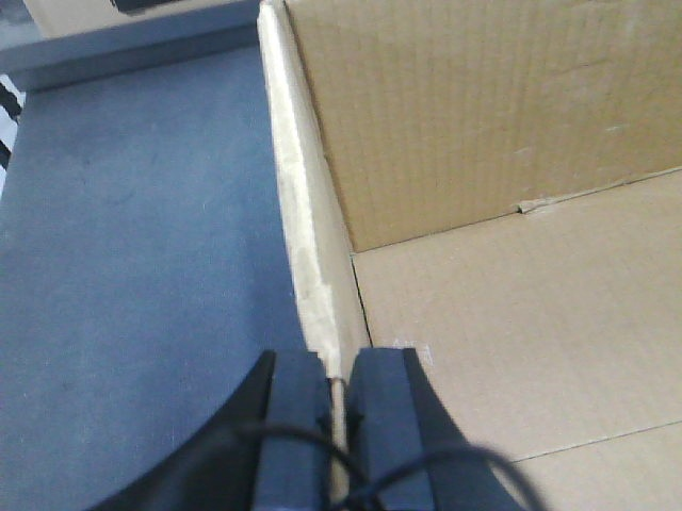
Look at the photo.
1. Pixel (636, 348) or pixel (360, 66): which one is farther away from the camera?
pixel (636, 348)
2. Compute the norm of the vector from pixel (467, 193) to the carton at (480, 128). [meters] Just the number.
0.052
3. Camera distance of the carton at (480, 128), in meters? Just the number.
0.282
